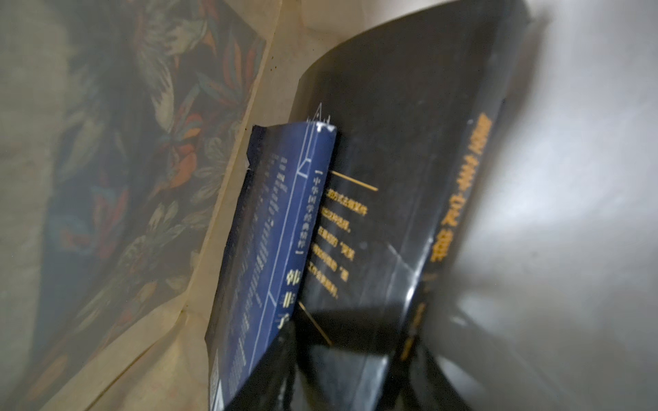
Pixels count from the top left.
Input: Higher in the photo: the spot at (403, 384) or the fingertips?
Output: the fingertips
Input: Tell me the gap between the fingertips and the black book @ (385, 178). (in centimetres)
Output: 6.5
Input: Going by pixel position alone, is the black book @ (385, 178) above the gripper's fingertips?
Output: yes
